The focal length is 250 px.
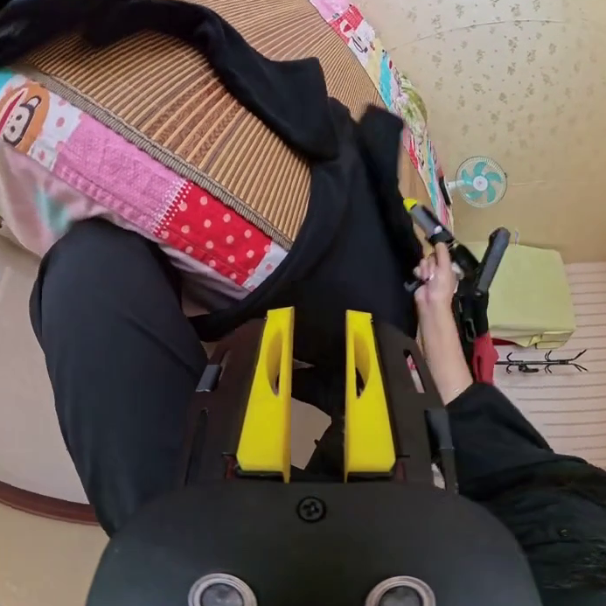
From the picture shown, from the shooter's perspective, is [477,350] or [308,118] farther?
[477,350]

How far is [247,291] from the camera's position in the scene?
13.76 inches

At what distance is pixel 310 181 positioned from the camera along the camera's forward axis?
1.259ft

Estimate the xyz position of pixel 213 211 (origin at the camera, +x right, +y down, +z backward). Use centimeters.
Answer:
(-10.4, -10.6, -26.8)

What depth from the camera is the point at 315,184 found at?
0.376 metres

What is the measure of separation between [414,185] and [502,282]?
2056 mm

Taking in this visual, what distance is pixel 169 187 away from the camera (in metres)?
0.230

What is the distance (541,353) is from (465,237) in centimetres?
167.7

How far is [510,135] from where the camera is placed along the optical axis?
1.264m

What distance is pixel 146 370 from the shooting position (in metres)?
0.187

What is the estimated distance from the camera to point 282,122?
318 millimetres

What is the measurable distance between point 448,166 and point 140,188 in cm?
237.3

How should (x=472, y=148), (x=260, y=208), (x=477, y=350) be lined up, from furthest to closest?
(x=472, y=148) > (x=477, y=350) > (x=260, y=208)

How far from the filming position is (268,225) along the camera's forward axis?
31.2cm

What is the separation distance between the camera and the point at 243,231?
297 mm

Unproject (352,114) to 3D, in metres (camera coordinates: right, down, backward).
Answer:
(0.126, -0.522, -0.564)

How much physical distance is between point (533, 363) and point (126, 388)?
3.318 metres

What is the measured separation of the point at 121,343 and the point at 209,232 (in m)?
0.156

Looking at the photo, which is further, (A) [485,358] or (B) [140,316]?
(A) [485,358]

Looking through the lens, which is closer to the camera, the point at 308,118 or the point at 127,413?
the point at 127,413

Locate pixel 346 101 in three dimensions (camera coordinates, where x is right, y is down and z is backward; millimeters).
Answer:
(107, -556, -542)

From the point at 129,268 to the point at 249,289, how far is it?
16.2cm

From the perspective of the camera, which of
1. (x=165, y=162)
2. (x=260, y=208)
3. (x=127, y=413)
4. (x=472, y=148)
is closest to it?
(x=127, y=413)
